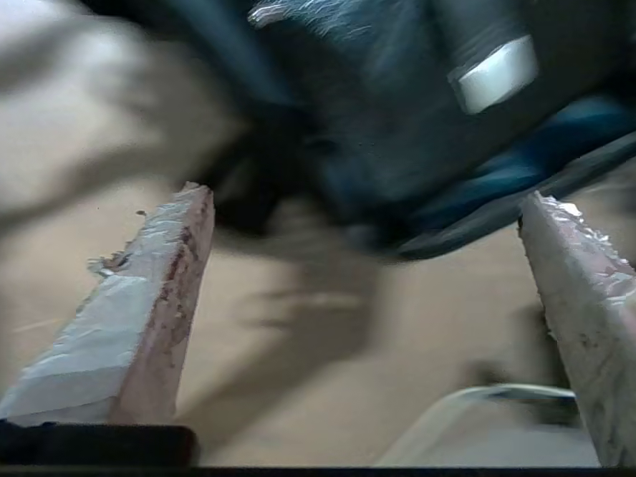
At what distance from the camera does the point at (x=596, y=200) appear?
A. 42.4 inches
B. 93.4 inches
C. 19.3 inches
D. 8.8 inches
C
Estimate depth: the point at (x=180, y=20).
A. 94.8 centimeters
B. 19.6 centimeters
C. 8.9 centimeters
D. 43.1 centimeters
B
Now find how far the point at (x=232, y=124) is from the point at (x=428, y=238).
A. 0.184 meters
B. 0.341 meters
A
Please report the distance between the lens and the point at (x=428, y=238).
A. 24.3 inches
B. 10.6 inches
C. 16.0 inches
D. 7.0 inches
B
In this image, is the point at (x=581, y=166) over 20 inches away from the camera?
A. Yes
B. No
B
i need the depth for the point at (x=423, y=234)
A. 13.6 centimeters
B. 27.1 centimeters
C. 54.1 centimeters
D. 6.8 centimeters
B
